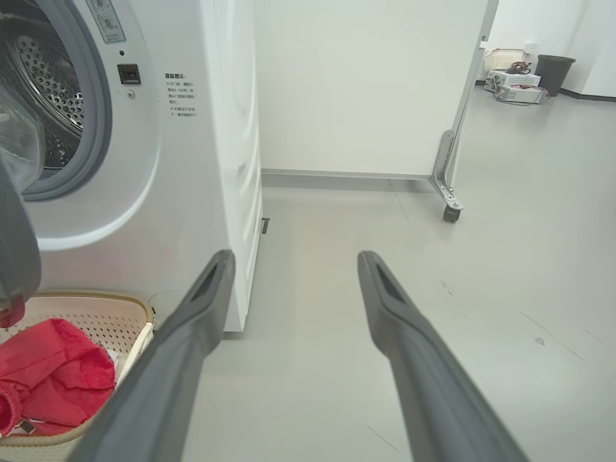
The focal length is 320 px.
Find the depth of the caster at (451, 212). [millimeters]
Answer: Close to 903 mm.
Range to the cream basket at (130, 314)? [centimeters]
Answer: Somewhere near 45.3 cm.
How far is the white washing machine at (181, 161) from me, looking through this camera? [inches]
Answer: Approximately 13.5 in.
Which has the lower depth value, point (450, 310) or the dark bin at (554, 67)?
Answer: Point (450, 310).
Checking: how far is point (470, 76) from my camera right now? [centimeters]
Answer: Depth: 83.0 cm.
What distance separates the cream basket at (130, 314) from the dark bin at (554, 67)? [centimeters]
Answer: approx 300.0 cm
